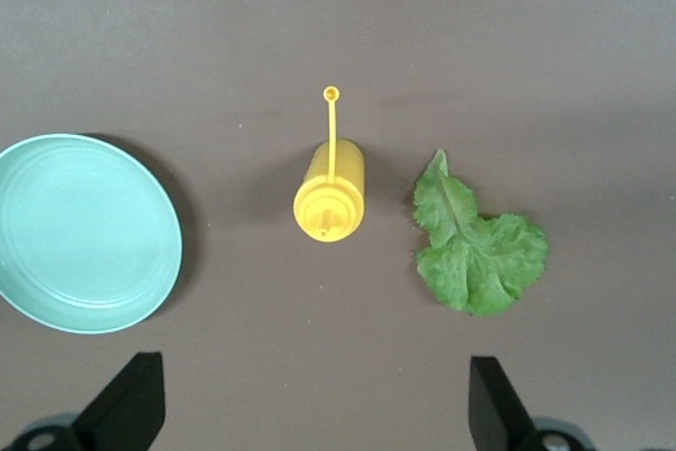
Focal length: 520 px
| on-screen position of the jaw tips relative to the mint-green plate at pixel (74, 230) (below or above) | below |
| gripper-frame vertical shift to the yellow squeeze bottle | 0.025 meters up |
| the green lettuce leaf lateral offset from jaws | 0.132 meters right |
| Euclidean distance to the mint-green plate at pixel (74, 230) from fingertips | 0.426 meters |
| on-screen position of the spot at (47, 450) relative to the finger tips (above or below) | below |
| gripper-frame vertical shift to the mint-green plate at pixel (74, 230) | 0.030 meters down |
